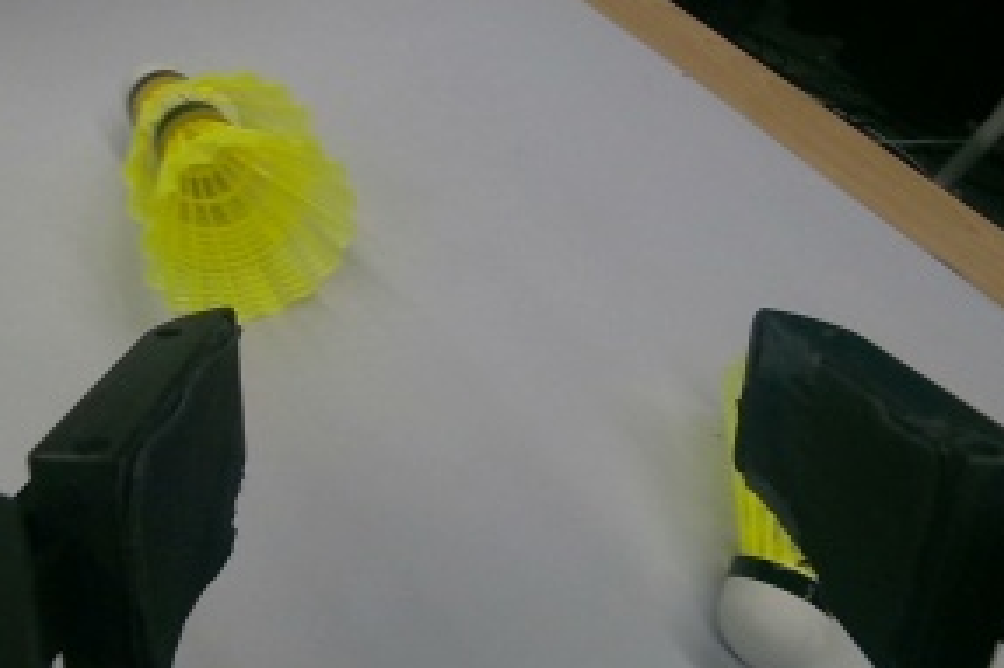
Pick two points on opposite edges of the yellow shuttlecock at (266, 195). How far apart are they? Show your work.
True size: about 6.8 cm
Edges: (131, 195), (351, 195)
Apparent size = 351 - 131 = 220 px
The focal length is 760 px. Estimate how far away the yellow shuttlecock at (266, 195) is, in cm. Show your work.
Depth = focal length * true size / apparent size = 760 * 6.8 / 220 = 23.5 cm
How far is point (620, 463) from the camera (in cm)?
23.5
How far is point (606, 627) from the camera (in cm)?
20.2
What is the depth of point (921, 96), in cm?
148.7
